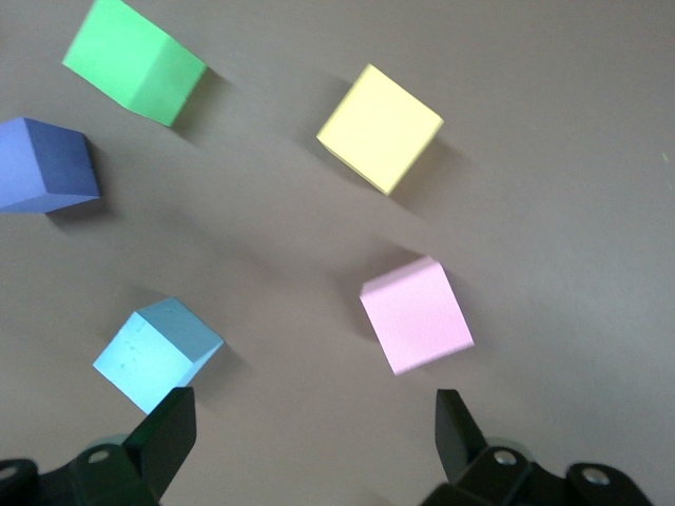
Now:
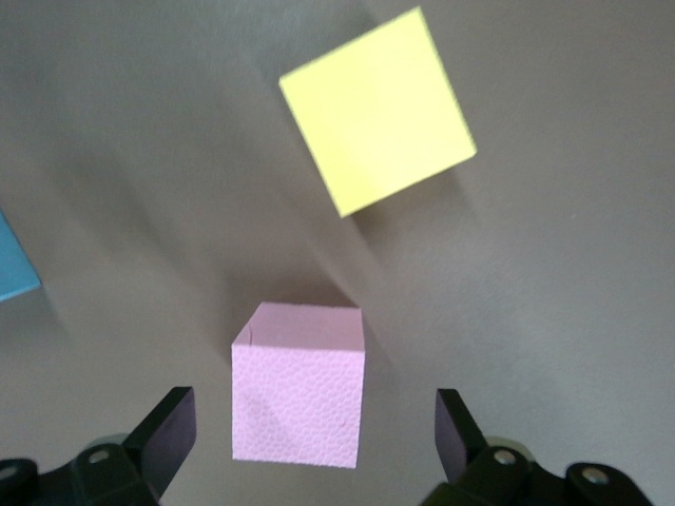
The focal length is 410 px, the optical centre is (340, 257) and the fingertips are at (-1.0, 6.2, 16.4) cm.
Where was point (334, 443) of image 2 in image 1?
[452, 331]
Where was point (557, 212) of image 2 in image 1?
[521, 130]
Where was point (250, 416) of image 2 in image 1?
[392, 340]
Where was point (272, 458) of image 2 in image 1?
[418, 359]
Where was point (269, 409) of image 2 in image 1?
[402, 330]
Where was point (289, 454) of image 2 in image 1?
[427, 352]
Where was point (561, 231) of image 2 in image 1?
[531, 139]
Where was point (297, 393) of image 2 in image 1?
[414, 312]
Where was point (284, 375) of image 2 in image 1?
[400, 304]
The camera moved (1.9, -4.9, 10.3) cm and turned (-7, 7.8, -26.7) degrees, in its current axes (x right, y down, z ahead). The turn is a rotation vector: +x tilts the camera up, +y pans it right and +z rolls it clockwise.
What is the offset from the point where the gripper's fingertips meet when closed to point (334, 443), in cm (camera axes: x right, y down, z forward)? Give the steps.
Same point in image 1: (452, 331)
Lens distortion: small
Without the rotation = (452, 331) rotated by (7, -7.8, 26.7) degrees = (362, 309)
Shift in y = 309 - 443 = -134 px
Pixels from centre = 309 - 257 = 52 px
Depth = (focal length × move down - pixels from centre × move ahead) / shift = (410 × (-4.9) - 52 × 10.3) / (-134) = (-2009 - 535.6) / (-134) = -2544.6 / (-134) = 19.0 cm
Right of the camera = (x - centre x) × depth / focal length = (334 - 340) × 19.0 / 410 = -0.3 cm
Down from the camera = (y - centre y) × depth / focal length = (443 - 257) × 19.0 / 410 = 8.6 cm
Offset = (right, down, depth) - fingertips = (-0.3, 8.6, 19.0) - (-1.0, 6.2, 16.4) = (0.7, 2.4, 2.6) cm
Is that point where the fingertips would close? no
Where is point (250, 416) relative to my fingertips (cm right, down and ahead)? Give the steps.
Same point in image 1: (392, 340)
Lens distortion: small
Without the rotation = (392, 340) rotated by (7, -7.8, 26.7) degrees = (307, 292)
Shift in y = 292 - 416 = -124 px
Pixels from centre = 292 - 257 = 35 px
Depth = (focal length × move down - pixels from centre × move ahead) / shift = (410 × (-4.9) - 35 × 10.3) / (-124) = (-2009 - 360.5) / (-124) = -2369.5 / (-124) = 19.1 cm
Right of the camera = (x - centre x) × depth / focal length = (250 - 340) × 19.1 / 410 = -4.2 cm
Down from the camera = (y - centre y) × depth / focal length = (416 - 257) × 19.1 / 410 = 7.4 cm
Offset = (right, down, depth) - fingertips = (-4.2, 7.4, 19.1) - (-1.0, 6.2, 16.4) = (-3.2, 1.2, 2.7) cm
Is that point where the fingertips would close? no
